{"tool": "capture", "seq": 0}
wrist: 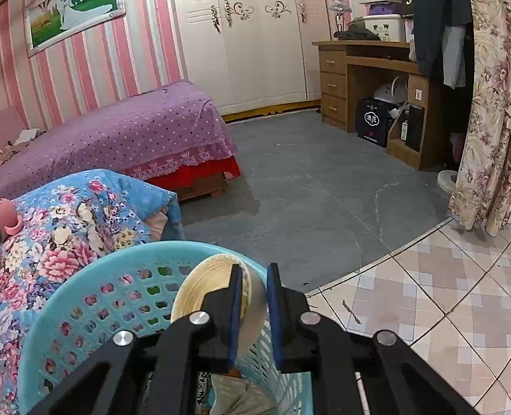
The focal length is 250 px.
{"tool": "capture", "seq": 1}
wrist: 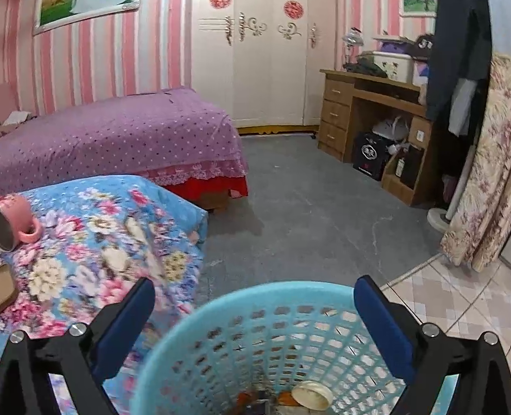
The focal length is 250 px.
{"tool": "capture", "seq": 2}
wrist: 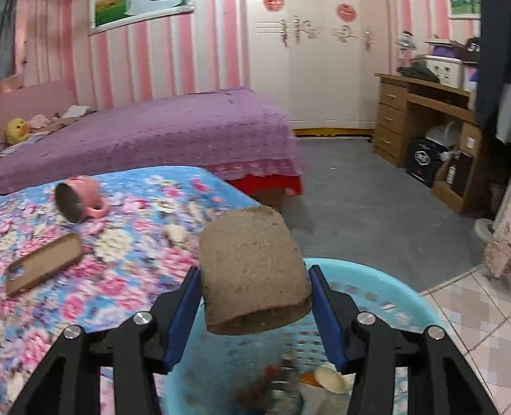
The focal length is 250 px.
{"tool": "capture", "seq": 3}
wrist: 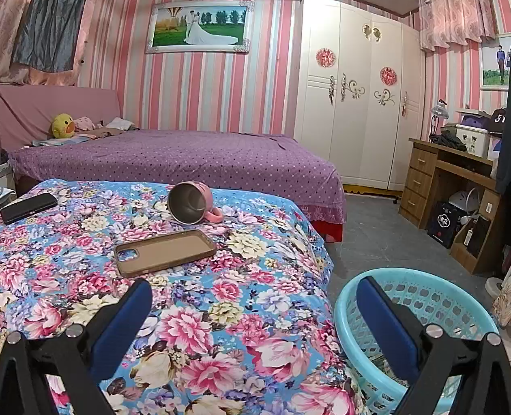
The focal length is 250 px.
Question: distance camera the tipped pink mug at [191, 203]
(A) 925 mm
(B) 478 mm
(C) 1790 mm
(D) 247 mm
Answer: B

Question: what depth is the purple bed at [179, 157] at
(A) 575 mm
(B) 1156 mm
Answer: B

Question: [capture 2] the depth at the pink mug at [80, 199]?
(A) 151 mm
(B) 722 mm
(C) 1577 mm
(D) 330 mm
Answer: D

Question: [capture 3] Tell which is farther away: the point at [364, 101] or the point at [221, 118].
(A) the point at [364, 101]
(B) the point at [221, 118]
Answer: B

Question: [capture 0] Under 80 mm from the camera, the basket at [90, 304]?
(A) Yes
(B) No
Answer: B

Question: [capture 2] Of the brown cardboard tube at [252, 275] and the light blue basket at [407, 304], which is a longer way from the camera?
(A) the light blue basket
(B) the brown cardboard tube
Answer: A

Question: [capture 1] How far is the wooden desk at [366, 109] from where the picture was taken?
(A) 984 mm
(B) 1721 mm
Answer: B

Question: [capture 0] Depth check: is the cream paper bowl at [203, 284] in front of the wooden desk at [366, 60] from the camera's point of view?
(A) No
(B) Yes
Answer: B

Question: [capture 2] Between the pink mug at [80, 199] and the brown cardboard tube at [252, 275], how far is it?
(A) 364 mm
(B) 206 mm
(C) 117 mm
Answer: A

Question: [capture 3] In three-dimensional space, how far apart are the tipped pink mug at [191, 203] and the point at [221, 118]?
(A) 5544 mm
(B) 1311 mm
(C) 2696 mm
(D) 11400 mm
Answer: C

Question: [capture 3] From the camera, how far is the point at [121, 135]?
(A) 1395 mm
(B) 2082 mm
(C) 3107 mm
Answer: B

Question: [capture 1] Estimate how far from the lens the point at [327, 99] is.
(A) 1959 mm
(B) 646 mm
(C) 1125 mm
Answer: A

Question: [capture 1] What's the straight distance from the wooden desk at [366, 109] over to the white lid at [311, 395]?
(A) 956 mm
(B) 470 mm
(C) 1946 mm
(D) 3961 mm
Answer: C

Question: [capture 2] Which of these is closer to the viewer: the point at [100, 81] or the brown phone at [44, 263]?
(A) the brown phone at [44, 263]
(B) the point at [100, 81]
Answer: A

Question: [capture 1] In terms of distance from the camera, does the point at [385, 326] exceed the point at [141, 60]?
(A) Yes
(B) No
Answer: B

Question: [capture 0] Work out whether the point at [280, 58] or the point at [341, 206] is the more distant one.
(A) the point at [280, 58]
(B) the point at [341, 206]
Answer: A

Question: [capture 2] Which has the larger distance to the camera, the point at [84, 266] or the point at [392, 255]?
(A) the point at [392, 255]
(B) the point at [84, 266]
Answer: A

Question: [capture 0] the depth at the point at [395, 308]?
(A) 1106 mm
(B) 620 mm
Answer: B

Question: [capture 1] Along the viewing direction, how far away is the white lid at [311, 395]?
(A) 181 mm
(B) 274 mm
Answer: B

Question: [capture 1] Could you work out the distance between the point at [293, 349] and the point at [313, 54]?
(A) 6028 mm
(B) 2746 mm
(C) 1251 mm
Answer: B

